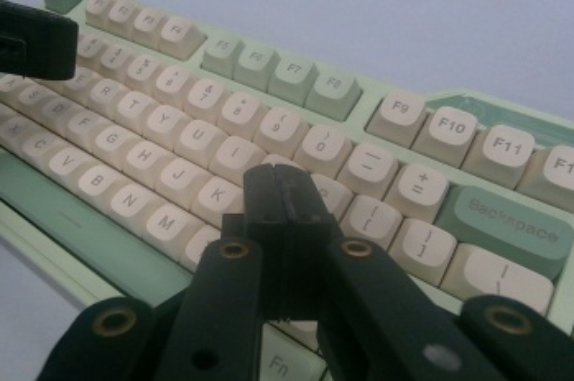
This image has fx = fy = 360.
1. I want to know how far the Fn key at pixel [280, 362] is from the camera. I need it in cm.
10.4 centimeters.
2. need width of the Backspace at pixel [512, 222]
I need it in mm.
17 millimeters.
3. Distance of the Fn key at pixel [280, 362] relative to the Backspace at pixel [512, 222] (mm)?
84 millimeters.
